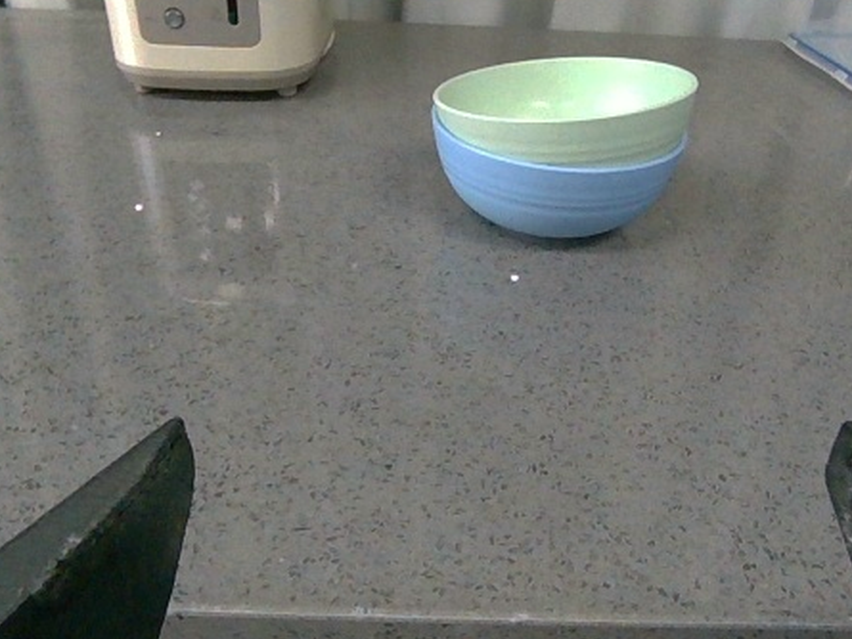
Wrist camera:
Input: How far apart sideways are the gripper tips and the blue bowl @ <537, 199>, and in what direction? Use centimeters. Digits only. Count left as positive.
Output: -4.2
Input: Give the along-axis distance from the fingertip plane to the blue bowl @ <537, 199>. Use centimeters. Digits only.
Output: 26.1
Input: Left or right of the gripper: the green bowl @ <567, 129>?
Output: right
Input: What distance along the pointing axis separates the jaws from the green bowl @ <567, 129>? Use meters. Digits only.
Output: 0.258
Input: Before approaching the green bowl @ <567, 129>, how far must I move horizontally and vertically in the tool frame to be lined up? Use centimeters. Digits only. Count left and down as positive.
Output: -5.3, 4.1
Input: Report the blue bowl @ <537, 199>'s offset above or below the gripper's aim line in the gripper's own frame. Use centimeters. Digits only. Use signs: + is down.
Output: 7.7
